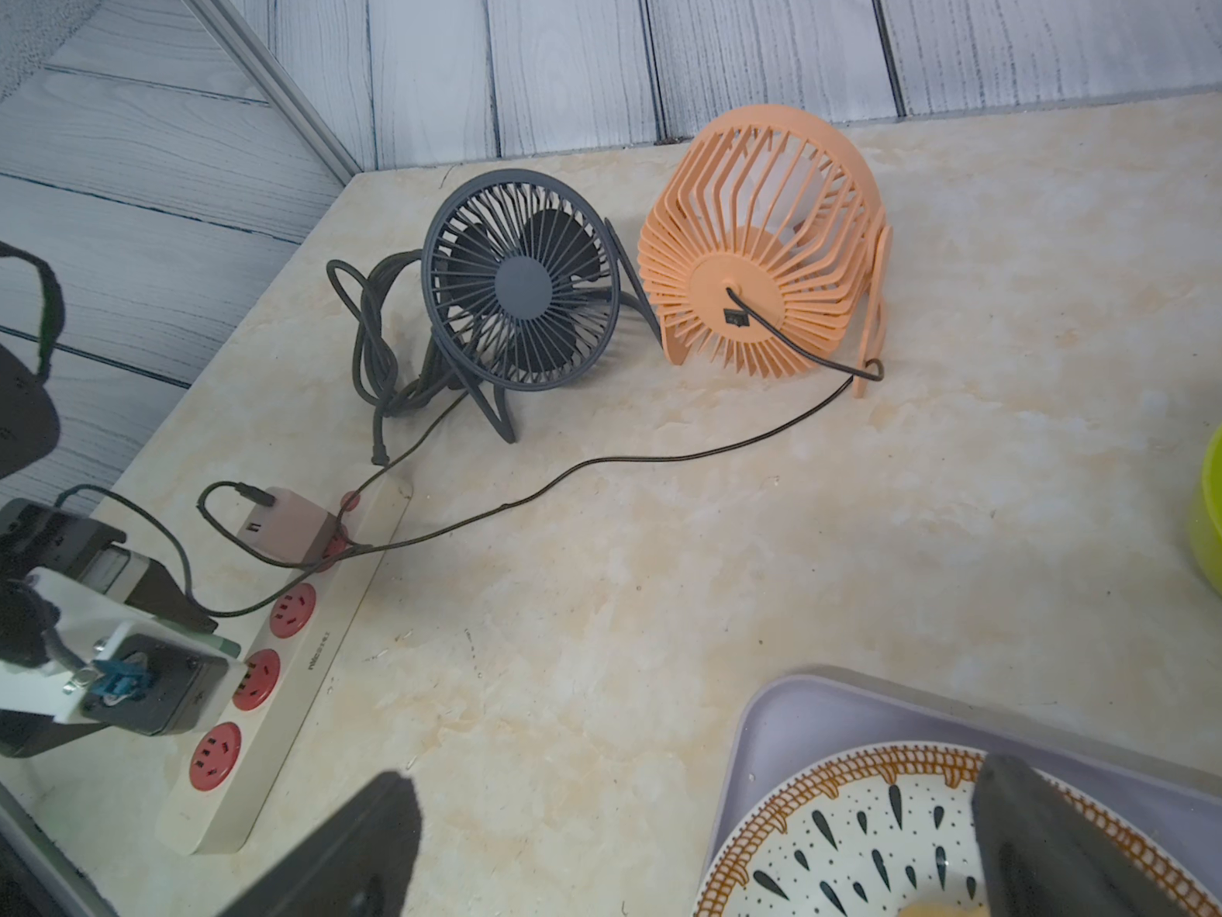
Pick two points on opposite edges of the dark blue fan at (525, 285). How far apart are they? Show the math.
Real size ≈ 13.9 cm
Edge pixels: (439, 348), (610, 224)
Size in pixels = sqrt((610 - 439)^2 + (348 - 224)^2) = 211 px
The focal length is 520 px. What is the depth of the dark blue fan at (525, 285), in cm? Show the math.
Distance = focal length * real size / size in pixels = 520 * 13.9 / 211 = 34.3 cm
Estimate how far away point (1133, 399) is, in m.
0.279
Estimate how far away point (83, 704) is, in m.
0.205
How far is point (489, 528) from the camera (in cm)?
37.4
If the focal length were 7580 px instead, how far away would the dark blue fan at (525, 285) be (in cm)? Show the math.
Distance = focal length * real size / size in pixels = 7580 * 13.9 / 211 = 499.3 cm
